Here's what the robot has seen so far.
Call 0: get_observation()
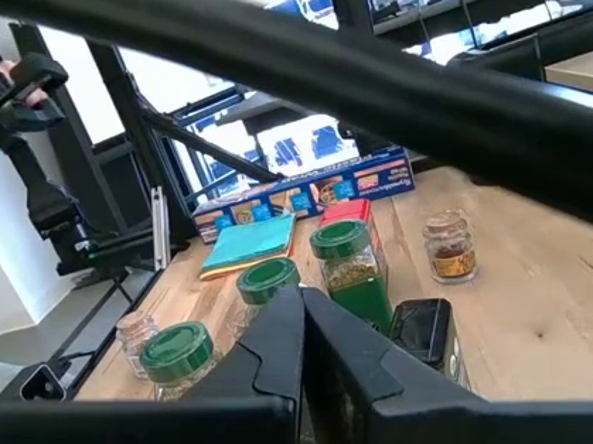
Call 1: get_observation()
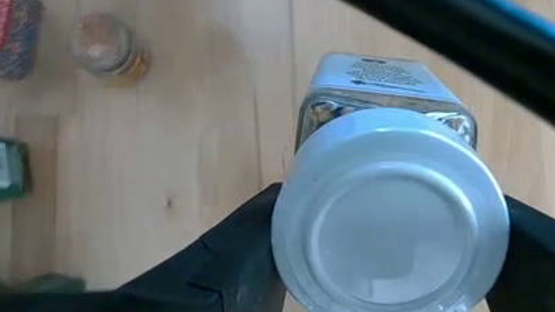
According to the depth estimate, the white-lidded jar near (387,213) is three inches from the camera.
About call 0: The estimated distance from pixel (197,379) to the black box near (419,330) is five inches.
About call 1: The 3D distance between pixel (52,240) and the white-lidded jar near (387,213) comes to thirteen inches.
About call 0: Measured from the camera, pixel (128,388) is seventeen inches away.
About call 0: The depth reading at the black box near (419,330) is ten inches.
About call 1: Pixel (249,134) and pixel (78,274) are six inches apart.
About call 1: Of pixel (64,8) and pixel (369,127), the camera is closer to pixel (369,127).
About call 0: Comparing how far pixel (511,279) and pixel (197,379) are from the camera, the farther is pixel (511,279).
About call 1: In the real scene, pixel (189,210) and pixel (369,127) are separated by eleven inches, point to point.
